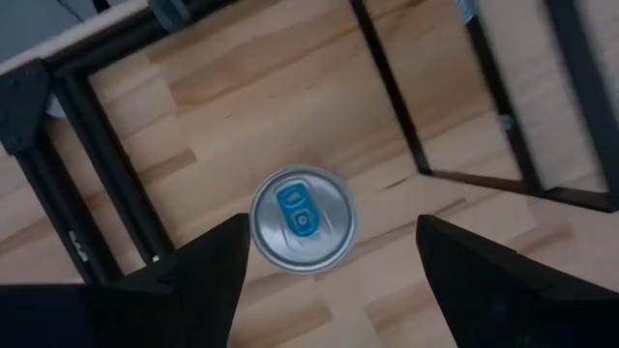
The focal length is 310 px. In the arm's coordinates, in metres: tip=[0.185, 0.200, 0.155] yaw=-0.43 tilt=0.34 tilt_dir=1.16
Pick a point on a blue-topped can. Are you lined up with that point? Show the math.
Blue-topped can: pixel (302, 219)
Spot straight below the gripper: (333, 216)
Error right in the image: about -0.015 m
Error up in the image: about -0.001 m
Image right, in the arm's axes = (cos(yaw), sin(yaw)) = (cos(-0.43), sin(-0.43)) = (0.909, -0.417)
Image up, in the arm's axes = (-sin(yaw), cos(yaw)) = (0.417, 0.909)
Move = error right * image right + error up * image up = -0.015 * (0.909, -0.417) + (-0.001) * (0.417, 0.909) = (-0.014, 0.005) m
Target = tip + move = (0.185, 0.200) + (-0.014, 0.005) = (0.171, 0.205) m
Distance to move = sqrt((-0.014)^2 + 0.005^2) = 0.015 m
Lined up (within 0.02 m)? 0.015 < 0.02, so yes
